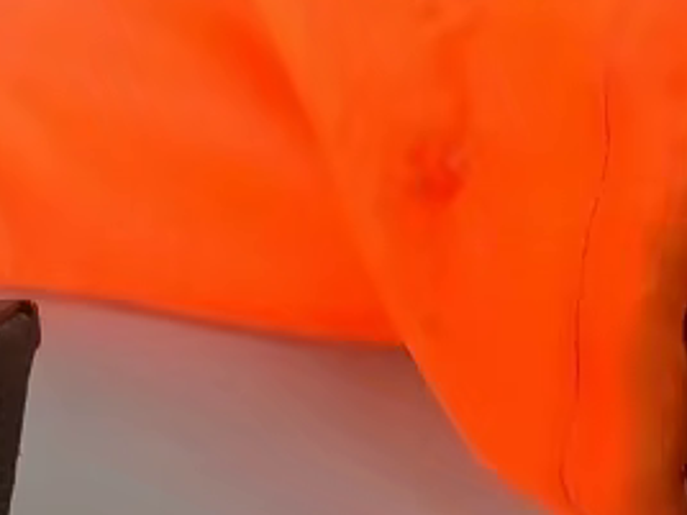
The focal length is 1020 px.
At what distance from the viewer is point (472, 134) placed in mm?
113

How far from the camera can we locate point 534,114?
0.357 feet

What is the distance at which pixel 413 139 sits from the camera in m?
0.116

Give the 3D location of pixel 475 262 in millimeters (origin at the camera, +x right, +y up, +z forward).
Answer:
(14, 0, 109)

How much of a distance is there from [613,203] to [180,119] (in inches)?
3.46

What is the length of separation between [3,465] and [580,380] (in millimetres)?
54

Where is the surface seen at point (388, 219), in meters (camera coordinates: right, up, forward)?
(0.005, 0.004, 0.115)

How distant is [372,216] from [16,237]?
0.283ft

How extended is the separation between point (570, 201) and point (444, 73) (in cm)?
2.4

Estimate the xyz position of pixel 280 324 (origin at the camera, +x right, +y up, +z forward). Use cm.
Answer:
(-1.1, -1.1, 17.0)

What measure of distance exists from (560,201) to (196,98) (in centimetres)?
8.1

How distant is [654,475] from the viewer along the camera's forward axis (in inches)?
3.72

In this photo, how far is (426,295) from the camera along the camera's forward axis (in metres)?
0.112

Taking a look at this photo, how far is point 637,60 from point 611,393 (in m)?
0.035

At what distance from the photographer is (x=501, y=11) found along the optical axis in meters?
0.117

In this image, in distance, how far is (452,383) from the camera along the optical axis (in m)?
0.110

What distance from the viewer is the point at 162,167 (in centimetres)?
16.9

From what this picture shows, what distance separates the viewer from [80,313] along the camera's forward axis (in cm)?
17.5
